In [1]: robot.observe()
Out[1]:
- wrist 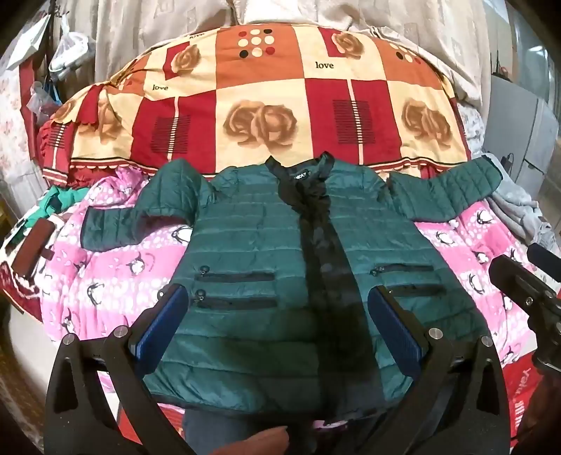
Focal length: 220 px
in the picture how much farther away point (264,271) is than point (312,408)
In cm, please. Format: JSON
{"estimate_cm": 14.8}
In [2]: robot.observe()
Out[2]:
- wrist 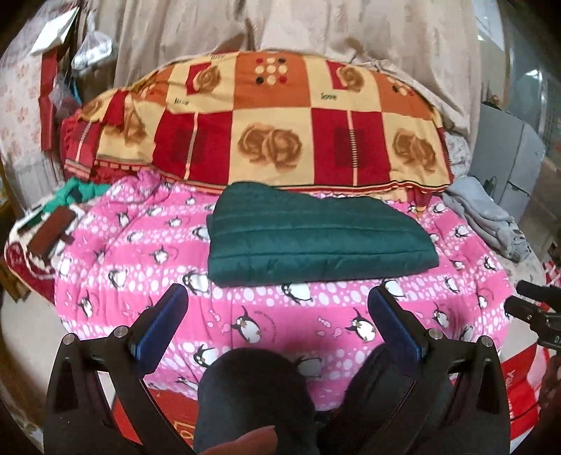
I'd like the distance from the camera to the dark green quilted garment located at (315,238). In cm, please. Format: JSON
{"estimate_cm": 35.5}
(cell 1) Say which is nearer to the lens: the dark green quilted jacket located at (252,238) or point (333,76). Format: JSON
{"estimate": "dark green quilted jacket located at (252,238)"}
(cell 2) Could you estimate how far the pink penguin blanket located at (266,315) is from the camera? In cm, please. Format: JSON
{"estimate_cm": 32.9}
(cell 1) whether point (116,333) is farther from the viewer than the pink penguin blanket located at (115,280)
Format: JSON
{"estimate": false}
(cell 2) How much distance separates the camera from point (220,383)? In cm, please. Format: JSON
{"estimate_cm": 20.5}
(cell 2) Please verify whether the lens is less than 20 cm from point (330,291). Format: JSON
{"estimate": false}
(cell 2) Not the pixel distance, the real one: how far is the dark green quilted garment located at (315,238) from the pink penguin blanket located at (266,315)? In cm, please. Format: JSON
{"estimate_cm": 15.0}
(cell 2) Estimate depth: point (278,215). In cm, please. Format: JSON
{"estimate_cm": 39.4}
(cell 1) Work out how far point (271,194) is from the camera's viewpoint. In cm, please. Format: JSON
{"estimate_cm": 48.7}
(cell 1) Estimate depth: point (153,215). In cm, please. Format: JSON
{"estimate_cm": 36.1}
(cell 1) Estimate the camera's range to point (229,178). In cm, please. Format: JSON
{"estimate_cm": 53.2}
